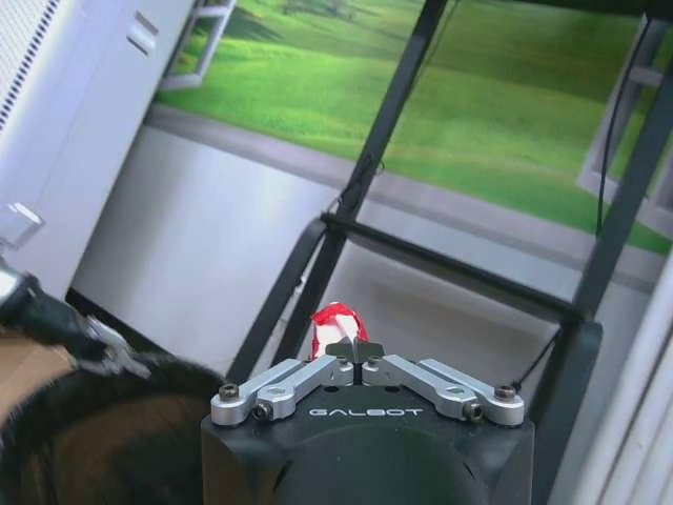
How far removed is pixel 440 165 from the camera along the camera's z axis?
1.010 metres

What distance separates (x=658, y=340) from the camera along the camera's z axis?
0.688 metres

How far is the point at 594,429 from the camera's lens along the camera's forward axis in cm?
78.9

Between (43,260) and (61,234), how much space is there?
0.246ft

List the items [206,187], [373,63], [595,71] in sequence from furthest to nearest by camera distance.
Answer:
[206,187] → [373,63] → [595,71]

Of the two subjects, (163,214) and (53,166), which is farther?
(163,214)

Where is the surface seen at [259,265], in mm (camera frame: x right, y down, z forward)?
(-203, 27, 1156)

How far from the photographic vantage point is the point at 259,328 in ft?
2.587

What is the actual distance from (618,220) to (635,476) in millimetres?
435

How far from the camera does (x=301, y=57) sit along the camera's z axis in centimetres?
121.7

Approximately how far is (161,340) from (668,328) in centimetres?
123.0

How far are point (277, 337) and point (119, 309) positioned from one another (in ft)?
1.984

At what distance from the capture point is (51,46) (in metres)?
0.844

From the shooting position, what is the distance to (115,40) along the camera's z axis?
3.090ft

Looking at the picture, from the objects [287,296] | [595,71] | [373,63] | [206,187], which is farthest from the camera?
[206,187]

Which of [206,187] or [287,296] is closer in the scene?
[287,296]

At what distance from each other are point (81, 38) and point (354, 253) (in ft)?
2.565

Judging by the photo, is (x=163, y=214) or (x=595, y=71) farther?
(x=163, y=214)

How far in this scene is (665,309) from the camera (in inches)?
27.19

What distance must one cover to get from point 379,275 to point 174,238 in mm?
678

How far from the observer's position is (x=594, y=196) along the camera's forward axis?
874mm

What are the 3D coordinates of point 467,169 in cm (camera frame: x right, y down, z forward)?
(32.6, -20.8, 98.4)

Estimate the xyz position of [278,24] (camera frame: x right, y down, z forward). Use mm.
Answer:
(-167, -723, 1270)
